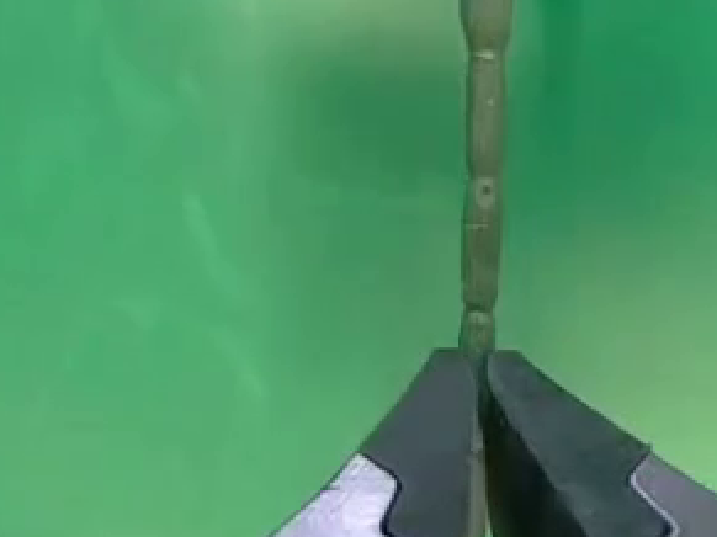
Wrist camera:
Relative to the camera, the thin green stem @ x=479, y=301 sits at a depth of 143 mm.
The camera is separated from the spot at x=326, y=331 by 156 mm.
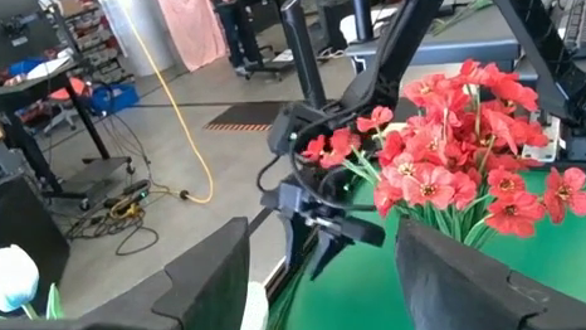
Relative to the camera, the spot at x=536, y=252 sits at a depth of 555 mm.
The camera is separated from the spot at x=47, y=248 by 2360 mm.
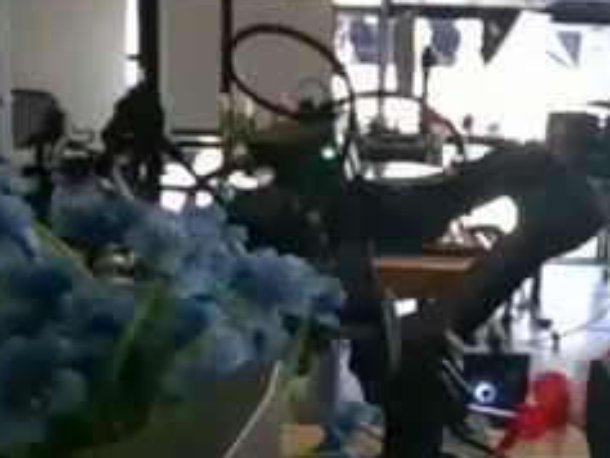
Relative to the camera, the spot at x=423, y=407 sits at a depth of 696 mm.
The camera is separated from the spot at x=207, y=451 by 78 mm.
